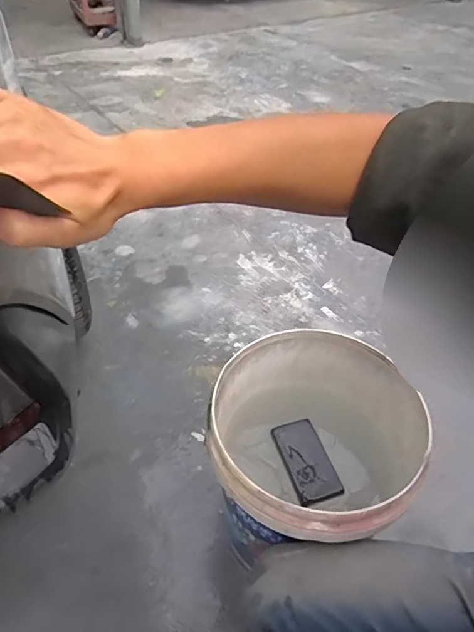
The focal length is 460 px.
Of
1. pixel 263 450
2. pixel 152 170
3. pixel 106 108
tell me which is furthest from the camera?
pixel 106 108

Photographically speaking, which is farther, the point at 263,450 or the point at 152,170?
the point at 263,450

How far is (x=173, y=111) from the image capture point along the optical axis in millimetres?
2354

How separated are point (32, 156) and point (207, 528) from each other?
30.72 inches

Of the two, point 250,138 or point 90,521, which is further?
point 90,521

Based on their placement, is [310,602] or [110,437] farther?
[110,437]

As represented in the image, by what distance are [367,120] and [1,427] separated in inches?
14.78

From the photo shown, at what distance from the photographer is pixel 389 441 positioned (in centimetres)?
75.1

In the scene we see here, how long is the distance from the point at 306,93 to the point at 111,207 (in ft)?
8.65

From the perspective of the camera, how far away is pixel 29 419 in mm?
419

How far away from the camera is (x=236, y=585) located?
80.6 centimetres

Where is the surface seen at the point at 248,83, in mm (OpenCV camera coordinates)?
(67, -1336, 2640)

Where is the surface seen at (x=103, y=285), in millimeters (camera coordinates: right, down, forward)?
(-396, -90, 1358)

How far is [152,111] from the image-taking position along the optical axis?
2.32 m

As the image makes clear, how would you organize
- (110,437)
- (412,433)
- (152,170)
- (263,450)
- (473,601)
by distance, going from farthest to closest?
(110,437), (263,450), (412,433), (473,601), (152,170)

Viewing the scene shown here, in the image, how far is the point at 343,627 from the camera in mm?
514

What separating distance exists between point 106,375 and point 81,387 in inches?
2.63

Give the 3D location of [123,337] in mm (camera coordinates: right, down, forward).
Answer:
(-307, 58, 1236)

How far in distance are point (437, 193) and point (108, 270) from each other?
1.24 meters

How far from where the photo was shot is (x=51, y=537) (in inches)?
33.47

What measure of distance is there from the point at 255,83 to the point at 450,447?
2303 millimetres

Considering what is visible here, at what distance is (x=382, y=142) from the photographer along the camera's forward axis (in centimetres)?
31.9

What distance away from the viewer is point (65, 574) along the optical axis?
2.681 ft
